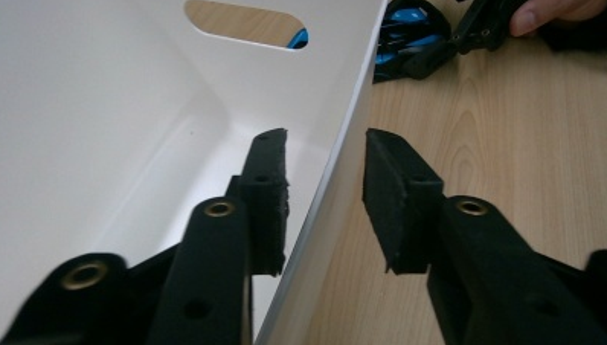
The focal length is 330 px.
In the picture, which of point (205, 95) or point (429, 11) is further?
point (429, 11)

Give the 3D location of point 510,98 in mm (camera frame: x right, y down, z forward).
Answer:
(177, -64, 280)

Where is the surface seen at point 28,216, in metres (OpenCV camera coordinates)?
(-0.167, 0.026, 0.201)

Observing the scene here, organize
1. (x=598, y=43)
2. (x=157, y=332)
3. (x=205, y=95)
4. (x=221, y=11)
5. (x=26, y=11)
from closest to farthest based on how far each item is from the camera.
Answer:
(x=157, y=332) < (x=26, y=11) < (x=205, y=95) < (x=598, y=43) < (x=221, y=11)

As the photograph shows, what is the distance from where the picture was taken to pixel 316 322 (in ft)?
0.673

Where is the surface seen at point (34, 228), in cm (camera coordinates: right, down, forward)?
(-16.7, 3.5, 20.5)

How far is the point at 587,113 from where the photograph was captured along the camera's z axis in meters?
0.267

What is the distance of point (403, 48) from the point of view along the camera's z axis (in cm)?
28.4

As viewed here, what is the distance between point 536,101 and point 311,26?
21.5 cm

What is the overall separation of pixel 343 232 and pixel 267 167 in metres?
0.153

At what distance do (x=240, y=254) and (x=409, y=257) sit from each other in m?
0.045

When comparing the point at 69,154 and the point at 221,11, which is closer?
the point at 69,154

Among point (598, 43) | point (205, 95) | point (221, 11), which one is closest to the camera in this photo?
point (205, 95)

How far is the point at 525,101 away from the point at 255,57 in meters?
0.229

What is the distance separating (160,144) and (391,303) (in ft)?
0.696

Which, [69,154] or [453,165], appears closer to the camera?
[69,154]

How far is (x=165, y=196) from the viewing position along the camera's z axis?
254 mm

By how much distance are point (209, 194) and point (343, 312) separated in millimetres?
128

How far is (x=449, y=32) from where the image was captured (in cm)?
29.1

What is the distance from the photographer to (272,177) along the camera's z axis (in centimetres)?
8.4

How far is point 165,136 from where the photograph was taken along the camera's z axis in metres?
0.274

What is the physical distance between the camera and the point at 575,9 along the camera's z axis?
252 millimetres

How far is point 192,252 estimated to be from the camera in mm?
64
